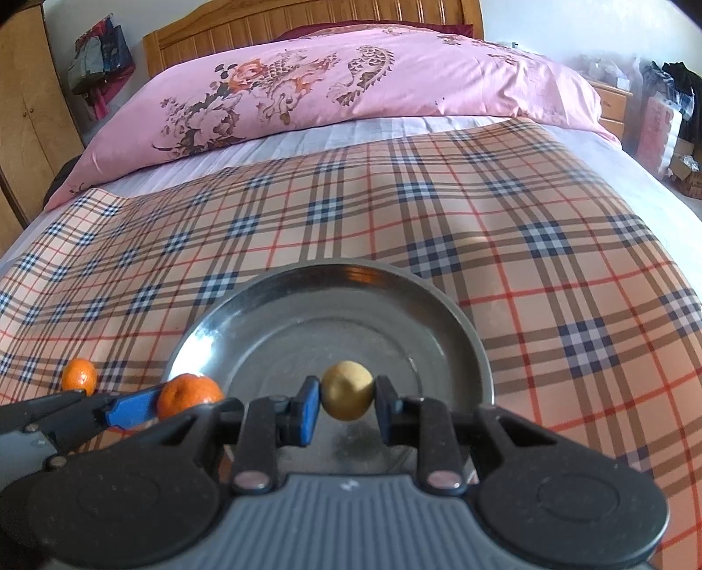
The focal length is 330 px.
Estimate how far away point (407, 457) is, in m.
0.173
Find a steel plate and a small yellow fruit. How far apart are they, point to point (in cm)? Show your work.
Steel plate: pixel (298, 319), depth ~ 25.0 cm
Small yellow fruit: pixel (347, 382), depth ~ 13.2 cm
Offset across the image ~ 4.4 cm
Depth offset = 25.0 - 13.2 = 11.8 cm
Straight-line distance = sqrt(offset across the image**2 + depth offset**2) = sqrt(4.4**2 + 11.8**2) = 12.6 cm
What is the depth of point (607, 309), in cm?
18.7
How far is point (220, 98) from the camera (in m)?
0.593
